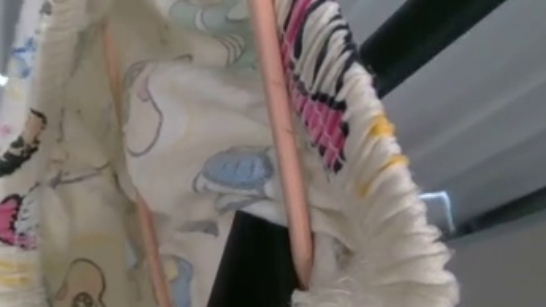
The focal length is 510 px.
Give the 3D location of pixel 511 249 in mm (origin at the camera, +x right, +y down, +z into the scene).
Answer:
(575, 232, 1253)

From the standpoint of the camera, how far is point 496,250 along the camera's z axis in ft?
4.21

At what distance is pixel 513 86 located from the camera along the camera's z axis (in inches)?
44.36

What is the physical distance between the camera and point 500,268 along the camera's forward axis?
126.5 cm

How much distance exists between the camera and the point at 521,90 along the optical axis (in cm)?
113.8

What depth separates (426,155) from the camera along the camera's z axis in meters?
1.41

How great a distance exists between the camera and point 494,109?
47.51 inches

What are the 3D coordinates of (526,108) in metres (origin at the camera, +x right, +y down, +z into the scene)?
(0.576, -0.103, 1.200)

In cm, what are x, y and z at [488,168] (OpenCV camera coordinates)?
(60.2, 4.2, 146.8)

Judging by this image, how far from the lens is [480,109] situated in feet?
3.96

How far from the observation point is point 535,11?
0.93m

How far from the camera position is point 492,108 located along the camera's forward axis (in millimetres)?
1200

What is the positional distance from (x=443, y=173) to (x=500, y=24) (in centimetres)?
60.0
